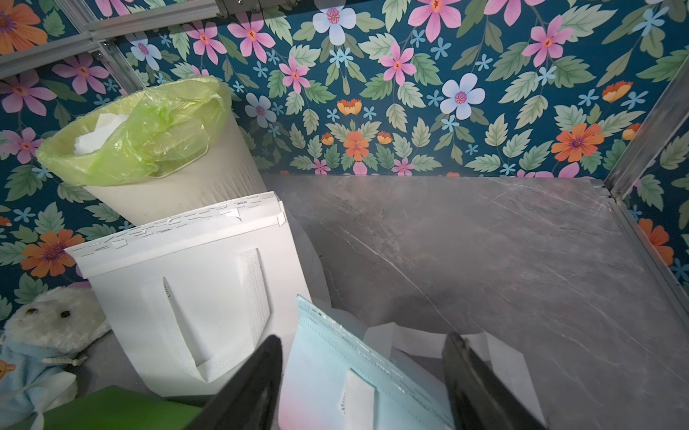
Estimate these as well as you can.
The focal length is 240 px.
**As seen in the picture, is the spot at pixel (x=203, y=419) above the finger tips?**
No.

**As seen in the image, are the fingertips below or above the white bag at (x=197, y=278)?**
In the image, the fingertips are below the white bag at (x=197, y=278).

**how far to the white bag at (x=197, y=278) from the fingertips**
The gap between the jaw tips and the white bag at (x=197, y=278) is about 27.3 cm.

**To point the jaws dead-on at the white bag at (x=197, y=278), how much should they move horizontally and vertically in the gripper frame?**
To center the white bag at (x=197, y=278) on the tool axis, the gripper moves 19.2 cm to the left and 11.0 cm down.

